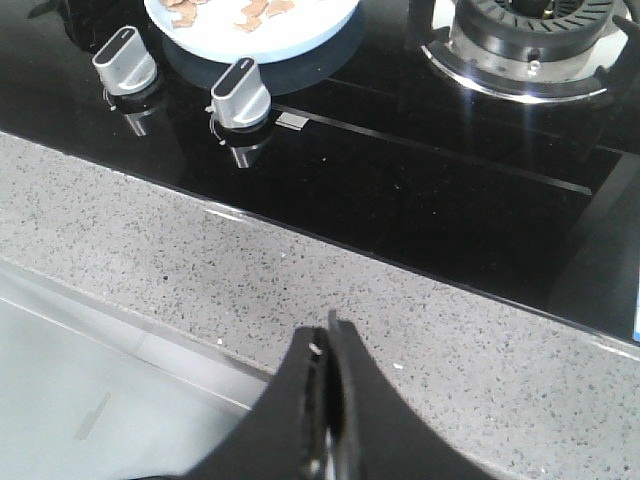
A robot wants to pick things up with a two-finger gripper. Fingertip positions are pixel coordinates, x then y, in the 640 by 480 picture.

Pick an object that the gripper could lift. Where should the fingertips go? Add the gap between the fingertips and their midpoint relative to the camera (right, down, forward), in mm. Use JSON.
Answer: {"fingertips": [[95, 109], [166, 47]], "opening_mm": 75, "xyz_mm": [-140, -115, 376]}

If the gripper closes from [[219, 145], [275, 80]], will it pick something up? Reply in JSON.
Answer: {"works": true}

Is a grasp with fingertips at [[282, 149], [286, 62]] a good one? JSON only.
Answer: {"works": false, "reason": "misses"}

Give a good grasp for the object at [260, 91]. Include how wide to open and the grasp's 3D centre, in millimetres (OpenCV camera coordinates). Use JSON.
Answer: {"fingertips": [[224, 157], [269, 68]], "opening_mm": 85, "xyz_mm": [-49, -84, 352]}

